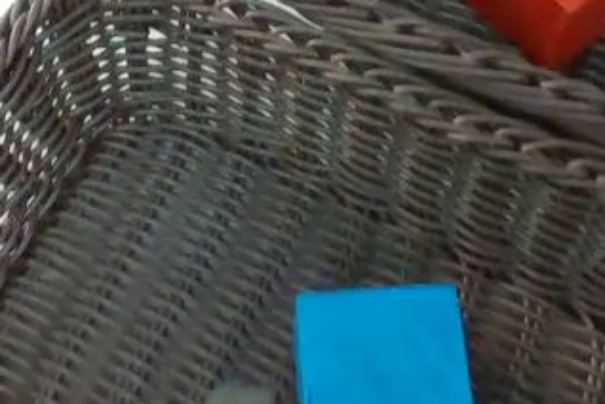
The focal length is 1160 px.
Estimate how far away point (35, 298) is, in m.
0.41
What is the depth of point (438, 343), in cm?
34.2
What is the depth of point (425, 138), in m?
0.38
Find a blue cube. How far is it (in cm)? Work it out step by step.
Pixel: (381, 355)
Opposite edges: (299, 389), (468, 376)
Size in pixels = √((468 − 299)² + (389 − 376)²) = 169 px
Real size ≈ 4.9 cm
Distance from the camera = focal length × real size / size in pixels = 1160 × 4.9 / 169 = 33.6 cm
